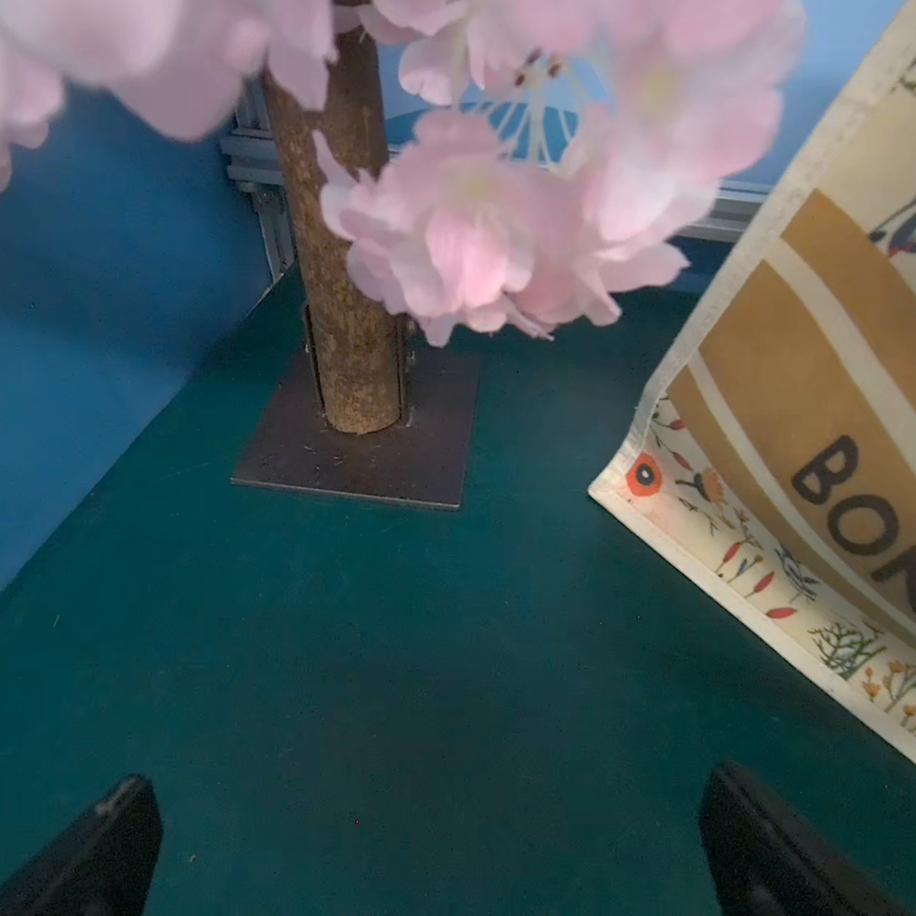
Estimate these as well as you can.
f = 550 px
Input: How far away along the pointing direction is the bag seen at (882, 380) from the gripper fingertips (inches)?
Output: 3.9 inches forward.
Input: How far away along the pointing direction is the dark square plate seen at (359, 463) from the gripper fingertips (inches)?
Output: 8.9 inches forward.
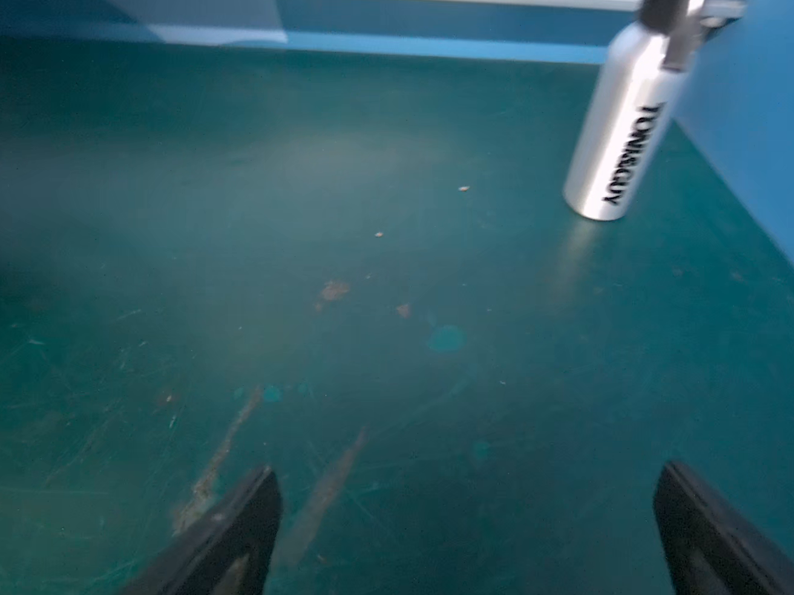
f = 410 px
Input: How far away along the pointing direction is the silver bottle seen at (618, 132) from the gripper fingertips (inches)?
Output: 8.1 inches forward.
